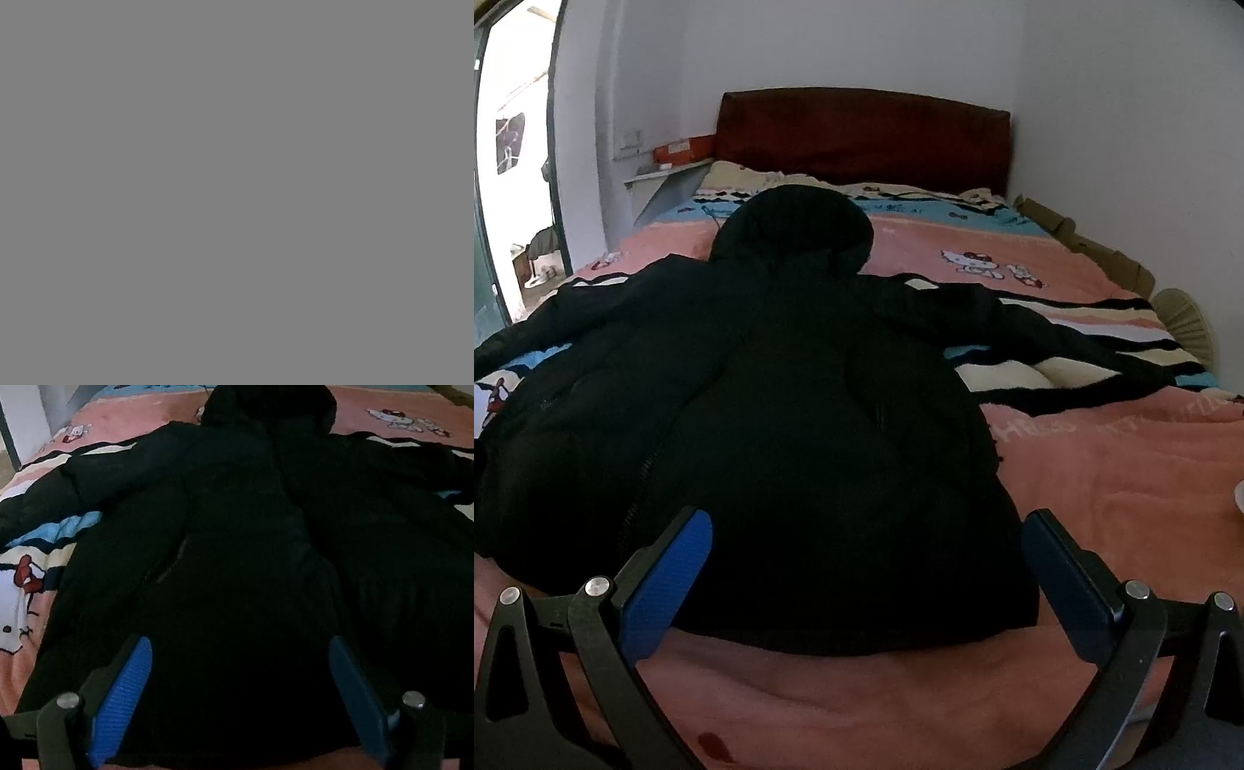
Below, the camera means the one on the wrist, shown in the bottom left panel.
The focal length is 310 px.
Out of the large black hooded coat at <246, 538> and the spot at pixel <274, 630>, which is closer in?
The spot at pixel <274, 630>.

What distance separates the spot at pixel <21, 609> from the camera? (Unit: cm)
~30.0cm.

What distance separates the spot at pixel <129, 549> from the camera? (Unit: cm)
~31.7cm.

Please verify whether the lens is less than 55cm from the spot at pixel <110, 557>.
Yes.

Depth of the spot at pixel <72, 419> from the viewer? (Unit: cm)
~86.8cm.

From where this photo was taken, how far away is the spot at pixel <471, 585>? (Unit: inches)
~9.4in.

